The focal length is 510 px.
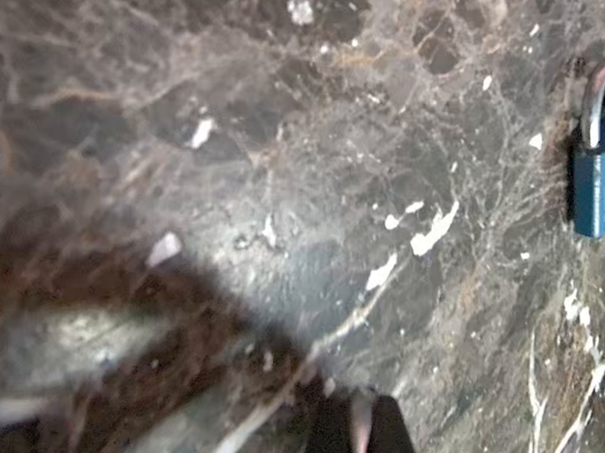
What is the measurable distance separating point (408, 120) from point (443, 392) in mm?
89

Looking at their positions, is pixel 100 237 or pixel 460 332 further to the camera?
pixel 460 332

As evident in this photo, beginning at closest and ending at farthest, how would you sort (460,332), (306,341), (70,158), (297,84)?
(70,158)
(297,84)
(306,341)
(460,332)

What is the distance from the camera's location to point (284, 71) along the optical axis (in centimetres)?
9.8

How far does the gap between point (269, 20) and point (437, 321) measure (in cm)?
10.2

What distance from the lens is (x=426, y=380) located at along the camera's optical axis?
0.536ft

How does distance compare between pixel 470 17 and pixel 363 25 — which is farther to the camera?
pixel 470 17

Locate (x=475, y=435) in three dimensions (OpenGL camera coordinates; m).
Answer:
(0.063, -0.069, -0.195)

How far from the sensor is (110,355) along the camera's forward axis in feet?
0.31

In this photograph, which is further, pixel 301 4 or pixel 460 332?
pixel 460 332

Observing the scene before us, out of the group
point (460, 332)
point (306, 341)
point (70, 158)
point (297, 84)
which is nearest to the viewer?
point (70, 158)

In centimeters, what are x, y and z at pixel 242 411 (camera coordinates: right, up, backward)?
(-1.2, -3.5, -11.8)

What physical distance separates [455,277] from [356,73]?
0.248 ft

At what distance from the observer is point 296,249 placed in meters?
0.11

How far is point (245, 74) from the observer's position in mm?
93

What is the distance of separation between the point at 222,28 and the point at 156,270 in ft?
0.13

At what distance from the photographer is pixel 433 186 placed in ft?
0.46

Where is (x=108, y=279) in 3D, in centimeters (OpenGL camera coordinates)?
(-3.1, -0.7, -9.0)

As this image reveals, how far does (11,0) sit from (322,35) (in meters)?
0.05

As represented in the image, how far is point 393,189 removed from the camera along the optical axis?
0.423ft

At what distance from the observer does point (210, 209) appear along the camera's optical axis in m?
0.10

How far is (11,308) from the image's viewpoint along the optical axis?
0.08 meters

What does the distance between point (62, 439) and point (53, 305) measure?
0.87 inches
